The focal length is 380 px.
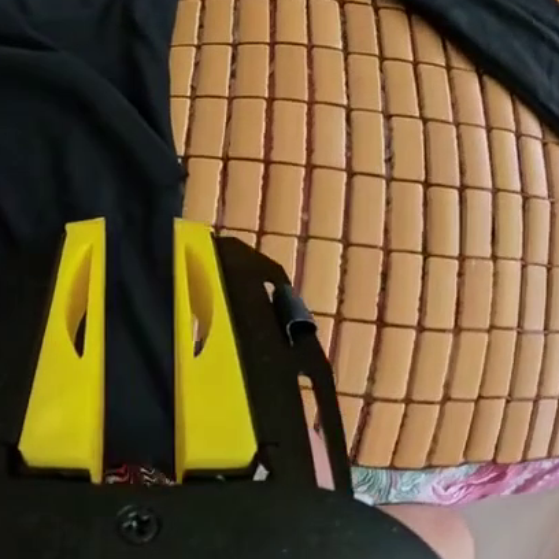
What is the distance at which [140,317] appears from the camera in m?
0.192

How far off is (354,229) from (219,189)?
0.245 feet

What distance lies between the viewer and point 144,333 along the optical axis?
19.2cm

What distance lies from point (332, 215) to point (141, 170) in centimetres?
10.7

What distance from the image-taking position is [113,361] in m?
0.191

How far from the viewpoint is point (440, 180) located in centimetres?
21.1

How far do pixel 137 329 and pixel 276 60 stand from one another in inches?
6.80

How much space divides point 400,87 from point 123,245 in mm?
186

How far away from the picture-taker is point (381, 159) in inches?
8.22

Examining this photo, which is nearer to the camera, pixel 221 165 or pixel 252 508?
pixel 252 508

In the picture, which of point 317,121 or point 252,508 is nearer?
point 252,508

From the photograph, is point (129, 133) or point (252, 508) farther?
point (129, 133)

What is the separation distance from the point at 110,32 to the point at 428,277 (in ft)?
0.785

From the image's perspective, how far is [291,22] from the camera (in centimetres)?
20.6

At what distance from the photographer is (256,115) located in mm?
203

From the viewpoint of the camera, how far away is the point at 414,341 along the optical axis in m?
0.208

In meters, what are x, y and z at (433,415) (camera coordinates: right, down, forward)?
(0.089, 0.074, 0.208)

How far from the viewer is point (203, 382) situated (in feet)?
0.241

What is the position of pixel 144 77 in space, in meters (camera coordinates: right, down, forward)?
(-0.072, -0.117, 0.191)

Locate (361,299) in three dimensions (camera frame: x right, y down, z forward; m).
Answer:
(0.043, 0.011, 0.205)

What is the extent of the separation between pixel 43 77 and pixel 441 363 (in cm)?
29.4
